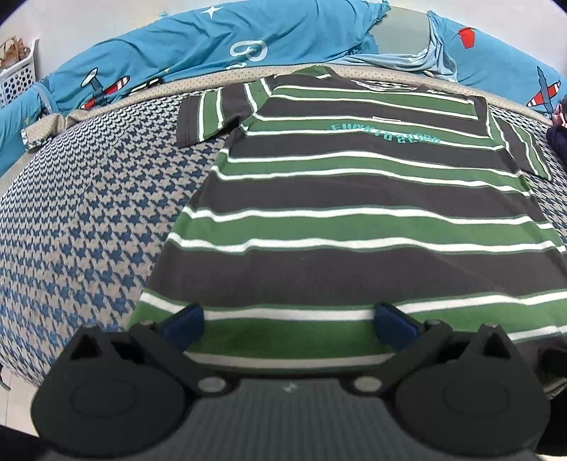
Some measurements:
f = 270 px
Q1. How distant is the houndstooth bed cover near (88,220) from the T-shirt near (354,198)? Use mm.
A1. approximately 269 mm

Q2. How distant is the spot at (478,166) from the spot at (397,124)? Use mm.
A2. approximately 116 mm

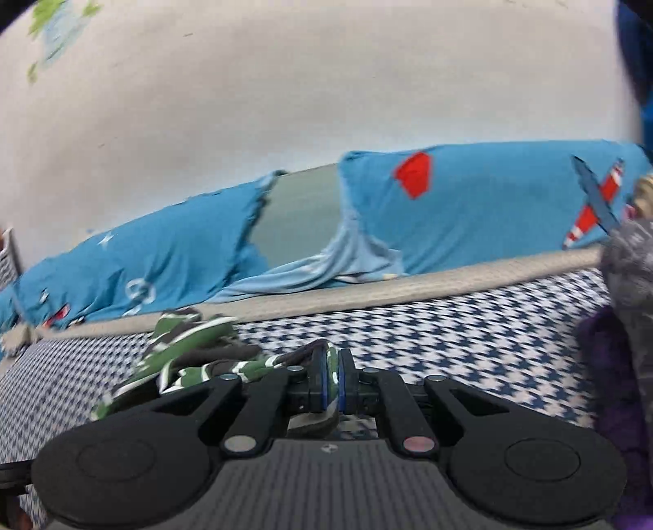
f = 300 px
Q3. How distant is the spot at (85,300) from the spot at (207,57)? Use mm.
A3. approximately 521 mm

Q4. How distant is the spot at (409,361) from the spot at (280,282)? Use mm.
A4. approximately 198 mm

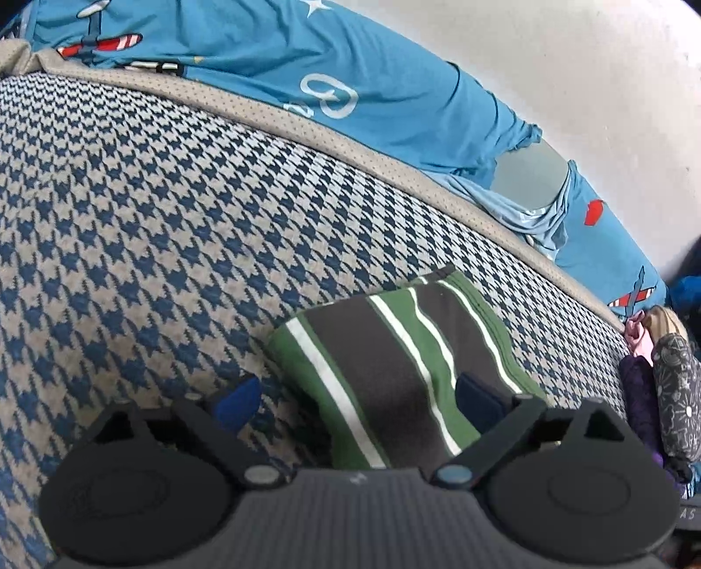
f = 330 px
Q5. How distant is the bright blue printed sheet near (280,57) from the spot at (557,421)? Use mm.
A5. approximately 420 mm

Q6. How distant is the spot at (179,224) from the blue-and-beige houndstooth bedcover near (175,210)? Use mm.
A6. approximately 16 mm

